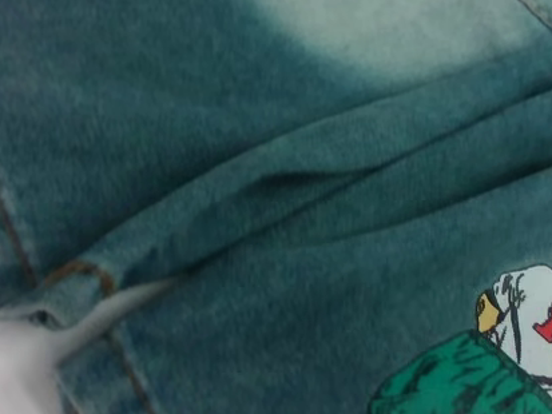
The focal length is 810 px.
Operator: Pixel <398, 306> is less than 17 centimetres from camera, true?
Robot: Nope.
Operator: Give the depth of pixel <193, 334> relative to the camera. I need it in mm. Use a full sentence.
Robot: Relative to the camera, pixel <193, 334> sits at a depth of 221 millimetres.
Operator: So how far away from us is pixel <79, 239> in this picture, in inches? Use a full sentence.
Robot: The z-distance from the camera to pixel <79, 239> is 9 inches.
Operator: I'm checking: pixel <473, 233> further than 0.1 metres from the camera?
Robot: Yep.
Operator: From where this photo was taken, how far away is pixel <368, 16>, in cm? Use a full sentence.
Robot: Relative to the camera, pixel <368, 16> sits at a depth of 32 centimetres.
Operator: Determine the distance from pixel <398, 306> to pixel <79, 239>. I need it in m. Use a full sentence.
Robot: The vector from pixel <398, 306> to pixel <79, 239> has a length of 0.10 metres.
